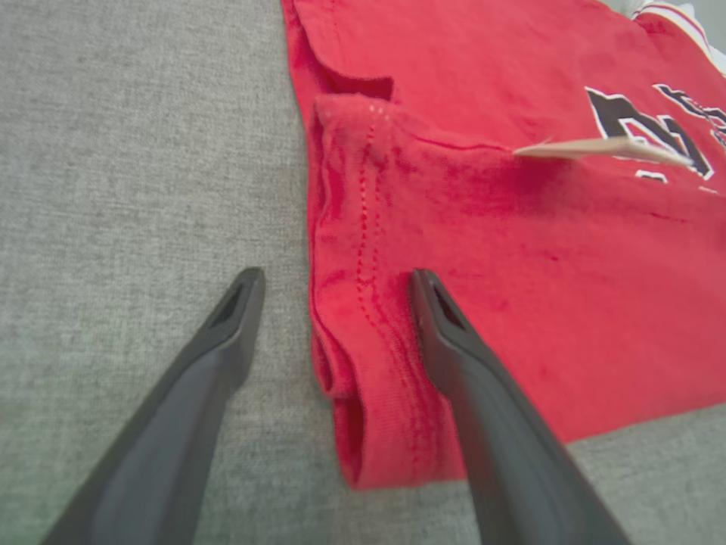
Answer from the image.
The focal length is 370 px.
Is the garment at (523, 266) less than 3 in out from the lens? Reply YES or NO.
NO
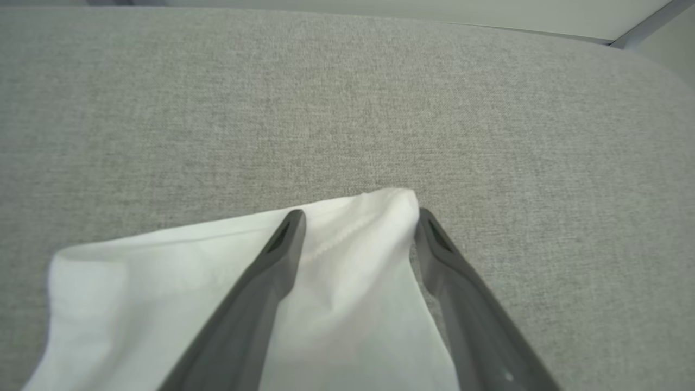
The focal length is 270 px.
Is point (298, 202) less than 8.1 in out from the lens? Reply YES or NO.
YES
